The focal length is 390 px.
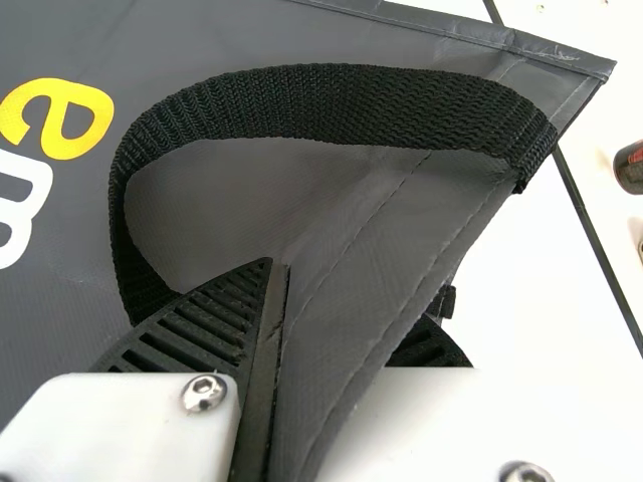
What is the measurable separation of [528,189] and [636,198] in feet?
0.559

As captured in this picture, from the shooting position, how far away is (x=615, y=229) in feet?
1.570

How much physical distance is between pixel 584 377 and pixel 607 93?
38.0cm

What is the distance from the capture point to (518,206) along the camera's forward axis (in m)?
0.443

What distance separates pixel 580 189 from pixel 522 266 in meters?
0.142

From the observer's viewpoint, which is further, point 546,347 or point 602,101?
point 602,101

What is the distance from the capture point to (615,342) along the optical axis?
440 millimetres

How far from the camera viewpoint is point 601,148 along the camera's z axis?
0.502m

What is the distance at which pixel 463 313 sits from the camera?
0.391 metres

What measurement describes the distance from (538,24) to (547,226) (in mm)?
288

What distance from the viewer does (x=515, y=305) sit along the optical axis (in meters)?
0.412

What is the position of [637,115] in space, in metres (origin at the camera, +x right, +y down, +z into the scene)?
(0.435, -0.164, 0.534)

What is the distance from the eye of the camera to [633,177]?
0.478 meters

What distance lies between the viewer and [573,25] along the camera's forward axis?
1.796ft

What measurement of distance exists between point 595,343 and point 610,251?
116 millimetres

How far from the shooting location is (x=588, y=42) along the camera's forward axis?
549 mm

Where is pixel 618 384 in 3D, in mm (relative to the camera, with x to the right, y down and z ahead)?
(328, 165, 429)

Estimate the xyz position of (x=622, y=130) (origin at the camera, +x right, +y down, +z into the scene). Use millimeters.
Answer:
(404, -141, 520)

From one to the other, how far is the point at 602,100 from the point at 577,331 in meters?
0.319

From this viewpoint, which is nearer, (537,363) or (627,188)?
(537,363)
